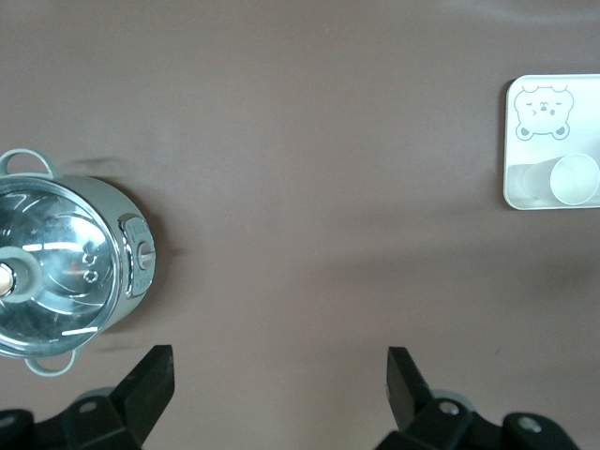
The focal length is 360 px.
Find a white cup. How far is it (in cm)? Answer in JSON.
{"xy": [567, 178], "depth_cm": 54.3}
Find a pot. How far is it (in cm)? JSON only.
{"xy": [78, 253], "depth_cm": 55.4}
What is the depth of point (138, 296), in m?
0.54
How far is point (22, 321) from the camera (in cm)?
51.6
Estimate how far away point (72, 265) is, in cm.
55.6
